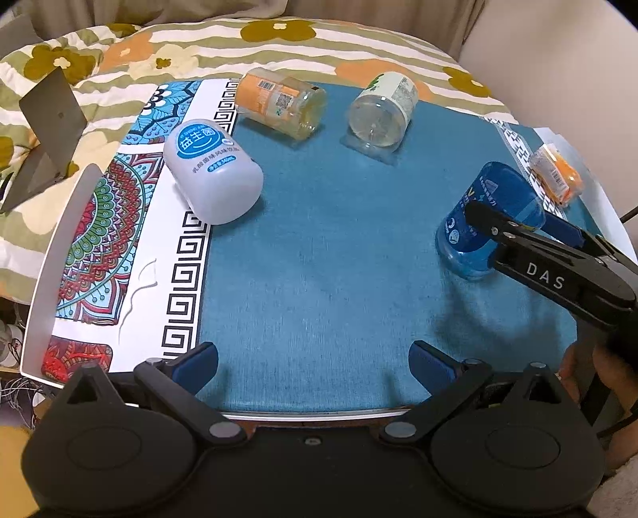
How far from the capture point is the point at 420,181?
29.1 centimetres

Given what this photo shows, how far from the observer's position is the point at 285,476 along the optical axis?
4.8 cm

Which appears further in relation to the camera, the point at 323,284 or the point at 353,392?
the point at 323,284

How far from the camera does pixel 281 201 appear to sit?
0.257 m

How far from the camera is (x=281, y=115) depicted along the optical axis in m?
0.258

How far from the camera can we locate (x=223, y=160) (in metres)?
0.195

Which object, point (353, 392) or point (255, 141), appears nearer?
point (353, 392)

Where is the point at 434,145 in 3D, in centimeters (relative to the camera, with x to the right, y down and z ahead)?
(15.0, -16.4, 32.4)

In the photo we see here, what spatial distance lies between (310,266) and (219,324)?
82 mm

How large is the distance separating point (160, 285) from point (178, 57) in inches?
37.28

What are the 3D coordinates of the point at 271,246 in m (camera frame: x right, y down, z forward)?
(-0.034, -0.025, 0.237)

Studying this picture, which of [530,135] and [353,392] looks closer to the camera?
[353,392]

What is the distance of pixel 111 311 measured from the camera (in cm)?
19.2

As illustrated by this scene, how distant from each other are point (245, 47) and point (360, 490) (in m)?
1.066

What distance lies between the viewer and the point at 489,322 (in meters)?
0.232

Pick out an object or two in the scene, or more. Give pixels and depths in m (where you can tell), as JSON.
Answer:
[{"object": "clear cup", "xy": [381, 112]}, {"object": "grey card", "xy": [54, 116]}, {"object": "small orange cup", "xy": [556, 175], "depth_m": 0.296}, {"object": "orange-label cup", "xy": [279, 103], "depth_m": 0.251}, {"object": "white table", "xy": [48, 255]}, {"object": "flowered quilt", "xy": [319, 44], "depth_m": 0.756}]

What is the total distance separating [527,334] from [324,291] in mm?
204

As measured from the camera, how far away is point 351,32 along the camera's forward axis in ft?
2.685
